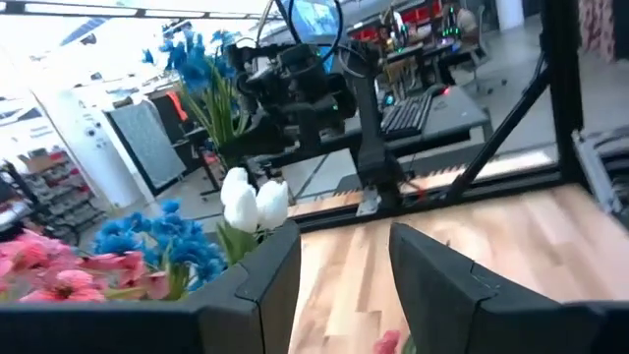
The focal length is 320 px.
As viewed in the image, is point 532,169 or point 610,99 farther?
point 610,99

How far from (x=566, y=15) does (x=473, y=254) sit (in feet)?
1.352

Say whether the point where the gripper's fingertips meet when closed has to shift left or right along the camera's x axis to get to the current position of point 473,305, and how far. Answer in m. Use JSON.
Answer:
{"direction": "right", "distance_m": 0.019}

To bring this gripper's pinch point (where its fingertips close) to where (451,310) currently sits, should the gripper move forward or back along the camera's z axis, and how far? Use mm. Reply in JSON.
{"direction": "back", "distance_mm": 43}

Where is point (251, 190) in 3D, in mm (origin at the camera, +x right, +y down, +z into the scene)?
(-59, 9, 282)

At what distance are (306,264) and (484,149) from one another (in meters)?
0.435

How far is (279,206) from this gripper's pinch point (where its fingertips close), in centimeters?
19.9

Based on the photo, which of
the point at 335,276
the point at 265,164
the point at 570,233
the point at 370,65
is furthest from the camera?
the point at 265,164

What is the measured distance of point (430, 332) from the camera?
0.076 meters

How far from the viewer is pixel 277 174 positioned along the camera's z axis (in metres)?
1.258

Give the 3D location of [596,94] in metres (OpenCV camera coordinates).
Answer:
(2.588, -0.790, 2.925)

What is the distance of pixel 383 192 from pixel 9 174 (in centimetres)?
313.6

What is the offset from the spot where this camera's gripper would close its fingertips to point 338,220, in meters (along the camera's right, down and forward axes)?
(0.042, 0.081, 0.679)

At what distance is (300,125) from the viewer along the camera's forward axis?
0.396 meters

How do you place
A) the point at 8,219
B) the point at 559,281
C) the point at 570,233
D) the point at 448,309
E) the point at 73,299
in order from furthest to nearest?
the point at 8,219 > the point at 570,233 > the point at 559,281 > the point at 73,299 > the point at 448,309

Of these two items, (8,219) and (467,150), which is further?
(8,219)

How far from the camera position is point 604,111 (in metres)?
2.570

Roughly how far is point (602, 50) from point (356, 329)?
469.6 centimetres

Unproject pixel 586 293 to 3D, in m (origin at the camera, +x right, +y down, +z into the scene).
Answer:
(0.344, 0.145, 0.403)

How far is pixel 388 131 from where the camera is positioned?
3.408 ft

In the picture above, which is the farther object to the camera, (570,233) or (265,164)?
(265,164)

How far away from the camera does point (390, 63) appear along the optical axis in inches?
141.31

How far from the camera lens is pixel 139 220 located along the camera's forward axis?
37.7 cm

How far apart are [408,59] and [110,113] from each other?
173.99 inches

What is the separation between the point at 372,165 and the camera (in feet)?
2.292

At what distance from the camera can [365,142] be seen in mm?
715

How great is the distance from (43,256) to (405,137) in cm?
94.6
